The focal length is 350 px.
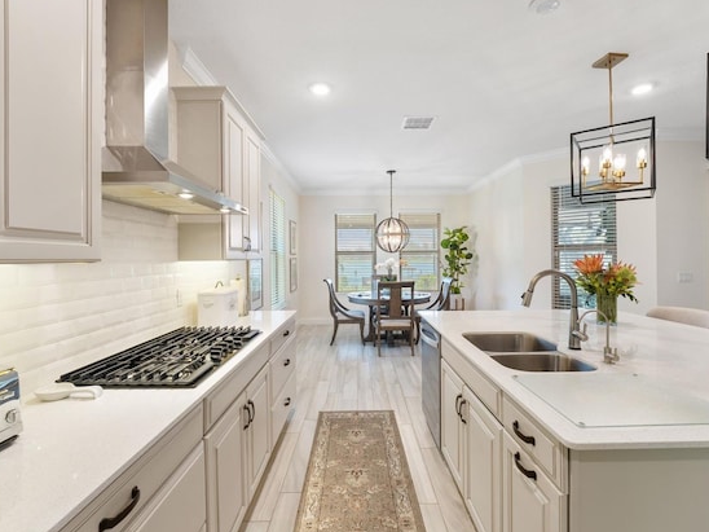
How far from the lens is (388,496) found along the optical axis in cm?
208

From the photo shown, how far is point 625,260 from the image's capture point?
452 centimetres

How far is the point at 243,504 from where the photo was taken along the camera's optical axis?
174 centimetres

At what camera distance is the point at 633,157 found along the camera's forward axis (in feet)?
14.5

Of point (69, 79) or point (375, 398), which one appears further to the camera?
point (375, 398)

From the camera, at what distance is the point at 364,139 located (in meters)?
4.37

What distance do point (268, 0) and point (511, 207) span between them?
477 cm

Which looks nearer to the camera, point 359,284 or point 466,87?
point 466,87

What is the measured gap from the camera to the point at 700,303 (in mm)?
4307

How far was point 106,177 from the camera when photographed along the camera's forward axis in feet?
4.66

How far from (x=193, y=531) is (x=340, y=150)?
4406 millimetres

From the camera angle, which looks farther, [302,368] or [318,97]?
[302,368]

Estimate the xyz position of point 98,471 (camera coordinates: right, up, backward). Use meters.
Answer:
(-0.58, -0.47, -0.81)

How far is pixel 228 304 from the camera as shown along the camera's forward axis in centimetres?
250

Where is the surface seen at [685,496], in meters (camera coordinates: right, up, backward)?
(0.89, -0.62, -0.93)

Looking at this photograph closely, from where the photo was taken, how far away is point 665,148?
431cm

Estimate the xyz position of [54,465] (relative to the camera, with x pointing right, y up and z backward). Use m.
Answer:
(-0.71, -0.47, -0.85)

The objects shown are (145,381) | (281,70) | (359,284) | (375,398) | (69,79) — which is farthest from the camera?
(359,284)

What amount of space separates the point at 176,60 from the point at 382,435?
313cm

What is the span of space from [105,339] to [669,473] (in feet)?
7.24

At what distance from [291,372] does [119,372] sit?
1611 mm

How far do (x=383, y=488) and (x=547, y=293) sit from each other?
161 inches

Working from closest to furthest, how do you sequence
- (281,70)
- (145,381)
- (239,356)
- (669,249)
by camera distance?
(145,381), (239,356), (281,70), (669,249)
